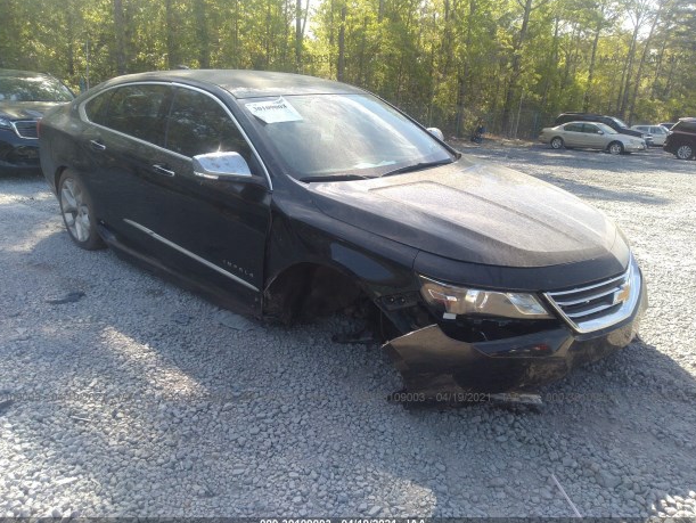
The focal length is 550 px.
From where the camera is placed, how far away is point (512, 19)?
1269 inches

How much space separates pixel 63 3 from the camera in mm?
19499

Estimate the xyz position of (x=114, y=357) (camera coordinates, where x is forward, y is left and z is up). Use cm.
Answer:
(331, 140, -57)

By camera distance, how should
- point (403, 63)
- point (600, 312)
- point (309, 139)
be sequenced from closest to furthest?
point (600, 312) < point (309, 139) < point (403, 63)

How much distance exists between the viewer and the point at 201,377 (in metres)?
3.14

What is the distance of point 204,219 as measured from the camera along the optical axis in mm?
3511

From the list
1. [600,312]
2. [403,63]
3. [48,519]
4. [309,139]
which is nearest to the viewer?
[48,519]

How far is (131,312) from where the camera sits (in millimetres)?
3909

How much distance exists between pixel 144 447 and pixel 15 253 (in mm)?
3352

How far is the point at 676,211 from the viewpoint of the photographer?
872cm

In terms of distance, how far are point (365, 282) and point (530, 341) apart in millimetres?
801

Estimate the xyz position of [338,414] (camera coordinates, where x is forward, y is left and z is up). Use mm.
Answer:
(2877, 48, -796)

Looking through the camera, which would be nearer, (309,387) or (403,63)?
(309,387)

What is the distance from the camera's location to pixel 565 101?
42.4 m

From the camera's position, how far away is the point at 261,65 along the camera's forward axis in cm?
2673

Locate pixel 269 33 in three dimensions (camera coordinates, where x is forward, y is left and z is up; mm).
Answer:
(27258, 3901, 11305)

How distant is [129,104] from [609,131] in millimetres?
26149

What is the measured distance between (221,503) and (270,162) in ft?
6.02

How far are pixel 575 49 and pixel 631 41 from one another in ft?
14.4

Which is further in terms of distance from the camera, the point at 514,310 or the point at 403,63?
the point at 403,63

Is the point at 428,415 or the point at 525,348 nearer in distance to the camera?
the point at 525,348

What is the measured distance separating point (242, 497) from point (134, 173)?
8.69 feet

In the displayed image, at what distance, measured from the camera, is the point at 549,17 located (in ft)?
110
